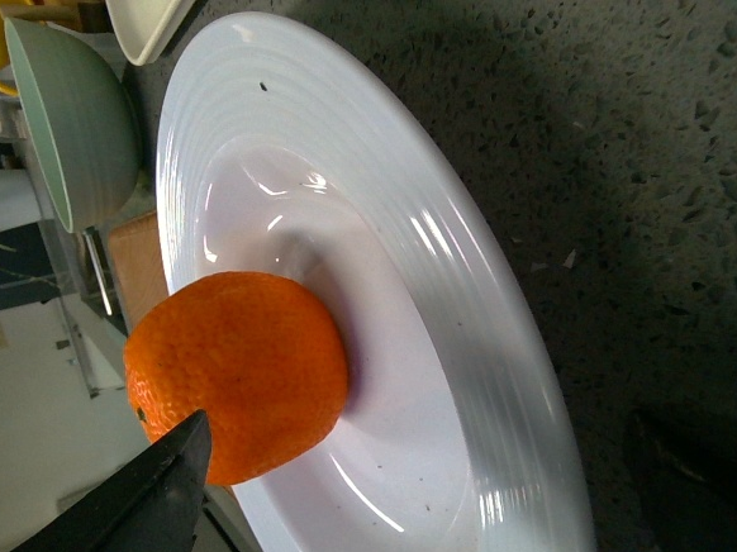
Operator: Sideways move to line up with the orange, please. (Unit: cm)
Robot: Left: 4.6 centimetres.
Operator: How far across, left or right, is the plate at (442, 494) from the jaws? (Unit: cm)
Robot: Right: 1.6 centimetres.
Operator: Up or down, and how much, to bring the fingers in line with the plate at (442, 494) in the wrist camera picture? (Unit: cm)
Robot: Down: 6.0 centimetres.
Operator: What advance is still needed to bring the fingertips level with the orange? (Unit: cm)
Robot: 5.3 centimetres.
